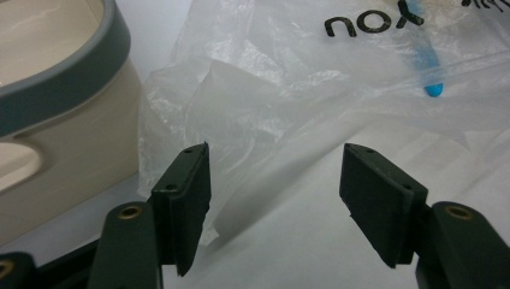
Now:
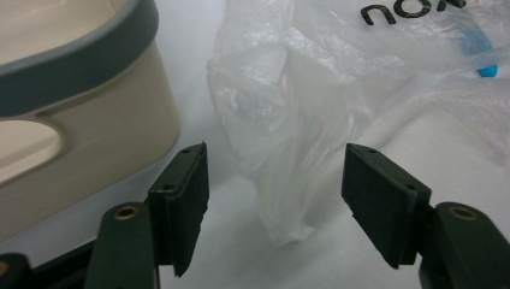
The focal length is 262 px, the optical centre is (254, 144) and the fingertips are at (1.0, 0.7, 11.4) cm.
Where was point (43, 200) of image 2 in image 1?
[28, 213]
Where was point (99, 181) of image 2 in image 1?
[82, 192]
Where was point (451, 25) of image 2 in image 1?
[406, 43]
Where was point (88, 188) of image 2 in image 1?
[72, 200]
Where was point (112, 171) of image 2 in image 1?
[94, 183]
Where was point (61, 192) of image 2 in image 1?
[45, 204]
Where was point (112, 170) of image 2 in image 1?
[94, 182]
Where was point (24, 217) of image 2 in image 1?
[9, 229]
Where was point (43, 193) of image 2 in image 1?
[27, 206]
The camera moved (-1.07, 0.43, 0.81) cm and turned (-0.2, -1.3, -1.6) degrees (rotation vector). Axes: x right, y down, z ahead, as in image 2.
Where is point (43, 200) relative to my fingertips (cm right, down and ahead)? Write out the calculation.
Same point in image 1: (28, 213)
Lens distortion: small
With the camera's turn undone = (28, 213) rotated by (0.2, 1.3, 1.6) degrees = (37, 205)
Parallax in x = 37 - 43 = -6 px, too small to triangulate
Estimated depth ~ 12.7 cm
Right of the camera ~ -10.4 cm
Down from the camera ~ 2.7 cm
From the fingertips = (right, down, depth) - fingertips = (-10.4, 2.7, 12.7) - (1.0, 0.7, 11.4) = (-11.4, 2.0, 1.3) cm
Is that point where the fingertips would close? no
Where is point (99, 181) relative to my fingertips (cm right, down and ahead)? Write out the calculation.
Same point in image 1: (82, 192)
Lens distortion: small
With the camera's turn undone = (82, 192) rotated by (0.2, 1.3, 1.6) degrees = (89, 186)
Parallax in x = 89 - 99 = -10 px
Pixels from centre = 89 - 254 = -165 px
Depth = (focal length * move right - pixels from centre * move ahead) / parallax = (262 * (-1.07) - (-165) * 0.81) / (-10) = (-280.34 - (-133.65)) / (-10) = -146.69 / (-10) = 14.7 cm
Right of the camera ~ -8.9 cm
Down from the camera ~ 2.0 cm
From the fingertips = (right, down, depth) - fingertips = (-8.9, 2.0, 14.7) - (1.0, 0.7, 11.4) = (-9.9, 1.3, 3.3) cm
Is that point where the fingertips would close? no
